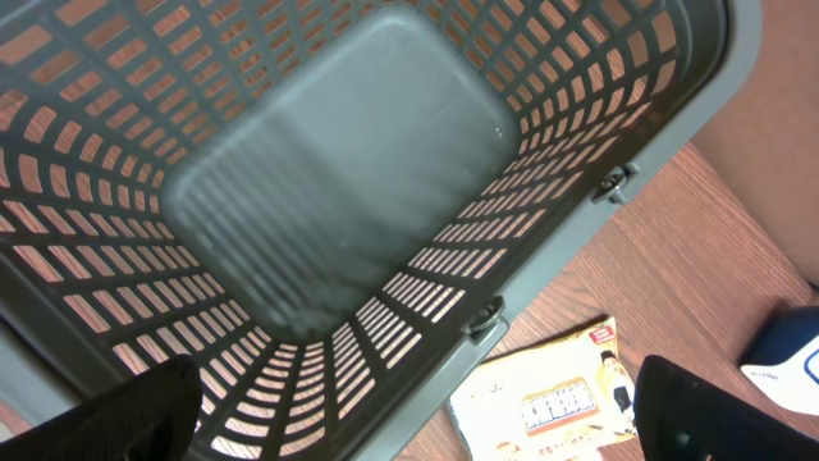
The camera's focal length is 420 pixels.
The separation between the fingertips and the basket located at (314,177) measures thirty-eight centimetres.
